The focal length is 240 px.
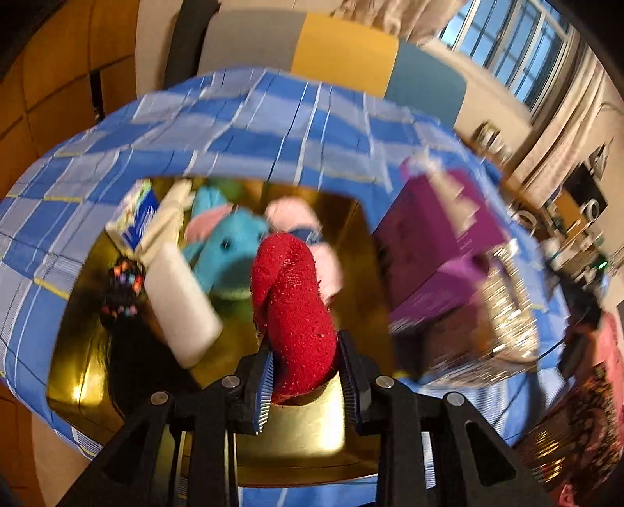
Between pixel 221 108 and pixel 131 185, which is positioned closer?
pixel 131 185

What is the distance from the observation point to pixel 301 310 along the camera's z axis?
0.10m

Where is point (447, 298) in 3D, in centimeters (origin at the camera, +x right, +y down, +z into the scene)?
(11.0, 2.1, 16.4)

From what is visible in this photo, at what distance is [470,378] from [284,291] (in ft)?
0.64

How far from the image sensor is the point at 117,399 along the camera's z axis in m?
0.14

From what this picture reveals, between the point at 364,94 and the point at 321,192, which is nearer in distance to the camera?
the point at 321,192

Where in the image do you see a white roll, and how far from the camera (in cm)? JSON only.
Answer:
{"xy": [182, 300], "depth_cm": 16.5}

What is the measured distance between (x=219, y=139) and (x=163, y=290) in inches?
13.33

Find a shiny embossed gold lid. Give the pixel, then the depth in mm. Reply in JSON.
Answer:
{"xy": [503, 312], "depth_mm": 152}

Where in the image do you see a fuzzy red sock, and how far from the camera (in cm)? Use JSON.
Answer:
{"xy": [292, 308], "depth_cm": 10.5}

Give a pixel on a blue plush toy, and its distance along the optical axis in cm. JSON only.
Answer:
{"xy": [231, 246], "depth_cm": 18.0}

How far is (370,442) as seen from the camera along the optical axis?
16.5cm

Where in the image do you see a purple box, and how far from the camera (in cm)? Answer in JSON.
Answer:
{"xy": [437, 241], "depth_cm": 14.4}

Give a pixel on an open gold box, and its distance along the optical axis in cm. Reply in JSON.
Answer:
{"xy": [308, 433], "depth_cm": 16.8}

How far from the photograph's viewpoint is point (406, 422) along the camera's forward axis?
0.175ft

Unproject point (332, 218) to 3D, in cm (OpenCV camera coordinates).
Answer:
(3.2, -6.6, 29.0)

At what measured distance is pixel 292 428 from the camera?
16.8 centimetres

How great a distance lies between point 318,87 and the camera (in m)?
0.57

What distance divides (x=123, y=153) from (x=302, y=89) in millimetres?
496

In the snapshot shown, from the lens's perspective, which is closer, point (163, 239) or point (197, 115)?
point (163, 239)

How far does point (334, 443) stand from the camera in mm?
165

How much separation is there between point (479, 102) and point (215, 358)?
1.68 meters

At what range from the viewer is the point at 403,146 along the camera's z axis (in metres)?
0.58
